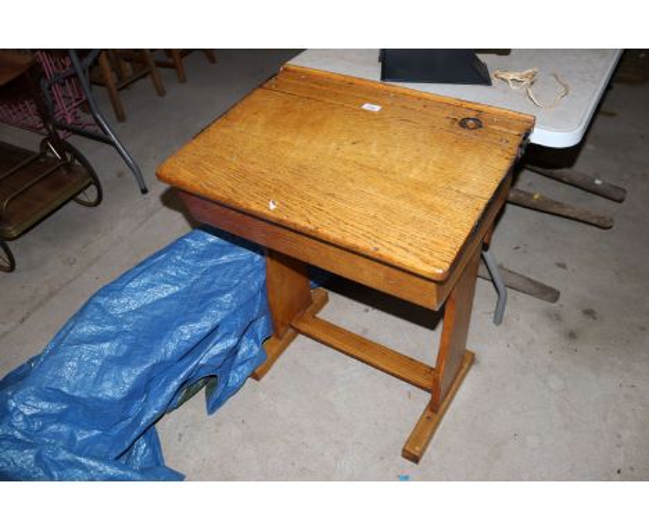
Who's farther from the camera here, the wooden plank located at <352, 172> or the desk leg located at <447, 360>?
desk leg

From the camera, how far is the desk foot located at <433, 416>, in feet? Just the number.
5.1

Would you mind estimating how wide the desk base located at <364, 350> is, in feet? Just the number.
1.5

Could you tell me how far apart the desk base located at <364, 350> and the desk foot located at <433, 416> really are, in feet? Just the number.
0.6

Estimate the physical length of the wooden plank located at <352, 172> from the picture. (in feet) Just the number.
1.7

